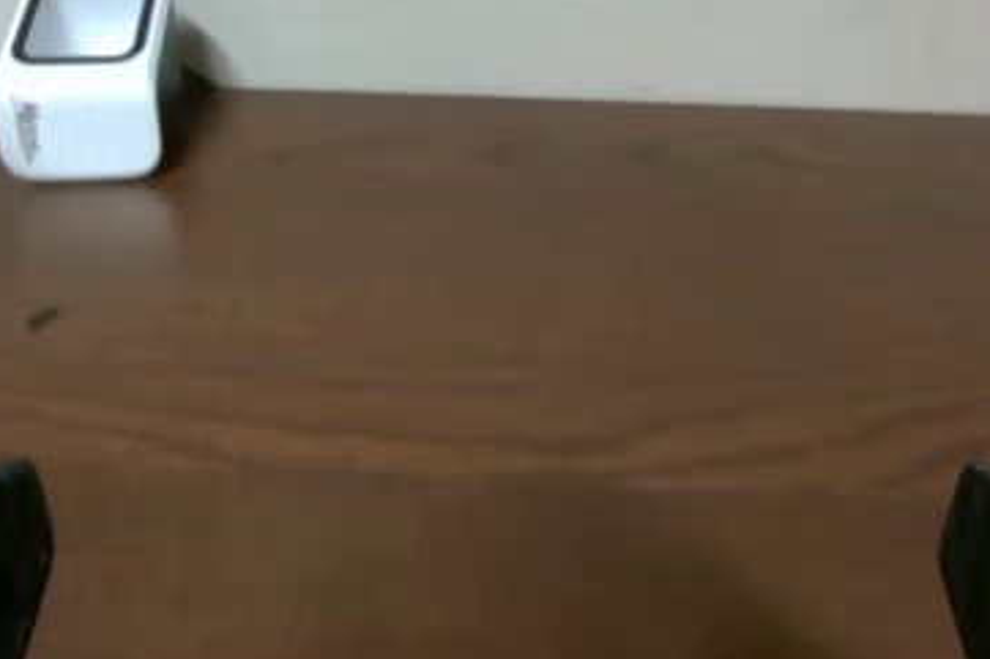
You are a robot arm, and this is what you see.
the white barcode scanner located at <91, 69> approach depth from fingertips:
15.4 in
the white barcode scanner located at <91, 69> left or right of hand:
Left
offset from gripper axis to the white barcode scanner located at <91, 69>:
8.5 in left, 2.1 in down
